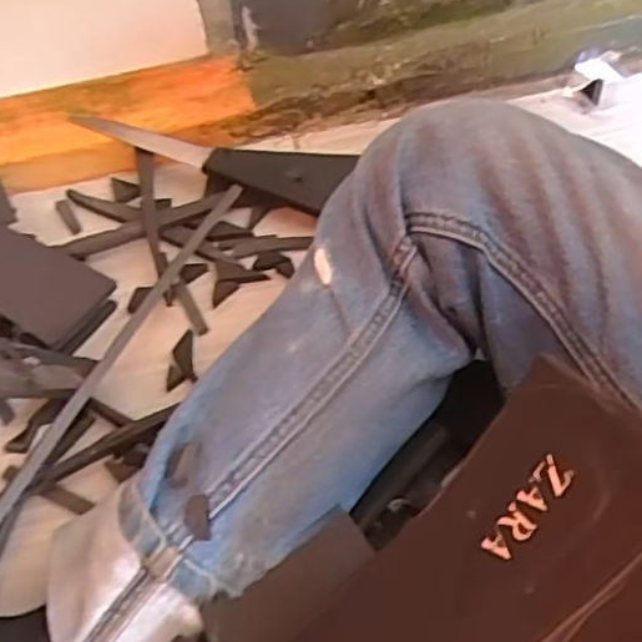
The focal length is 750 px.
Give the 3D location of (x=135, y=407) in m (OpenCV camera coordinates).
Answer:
(-0.131, 0.059, 0.543)

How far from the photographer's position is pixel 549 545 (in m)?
0.28

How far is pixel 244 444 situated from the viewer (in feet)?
1.34

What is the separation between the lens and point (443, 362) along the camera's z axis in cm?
42.1

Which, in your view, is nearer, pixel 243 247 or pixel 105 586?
pixel 105 586

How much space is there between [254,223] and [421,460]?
0.25 metres

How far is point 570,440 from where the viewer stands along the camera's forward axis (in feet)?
0.92

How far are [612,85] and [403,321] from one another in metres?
0.40

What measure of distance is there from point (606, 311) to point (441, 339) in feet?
0.29

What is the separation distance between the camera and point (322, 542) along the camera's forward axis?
420 mm

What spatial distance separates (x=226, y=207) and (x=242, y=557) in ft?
0.99

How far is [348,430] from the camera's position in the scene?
411 mm

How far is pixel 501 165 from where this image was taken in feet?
1.29

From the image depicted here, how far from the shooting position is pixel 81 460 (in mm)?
497

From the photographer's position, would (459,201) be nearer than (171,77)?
Yes

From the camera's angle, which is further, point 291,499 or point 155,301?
point 155,301

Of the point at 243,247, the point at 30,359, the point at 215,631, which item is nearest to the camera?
the point at 215,631

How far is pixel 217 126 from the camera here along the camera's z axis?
2.145ft

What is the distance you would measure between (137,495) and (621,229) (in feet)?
0.96

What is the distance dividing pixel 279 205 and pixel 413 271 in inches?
9.25

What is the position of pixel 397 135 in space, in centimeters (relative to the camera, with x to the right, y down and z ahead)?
(4.3, -10.5, 41.6)

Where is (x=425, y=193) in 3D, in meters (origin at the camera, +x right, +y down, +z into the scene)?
(0.056, -0.068, 0.395)

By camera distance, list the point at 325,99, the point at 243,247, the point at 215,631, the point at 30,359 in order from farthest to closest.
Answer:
the point at 325,99 > the point at 243,247 > the point at 30,359 > the point at 215,631
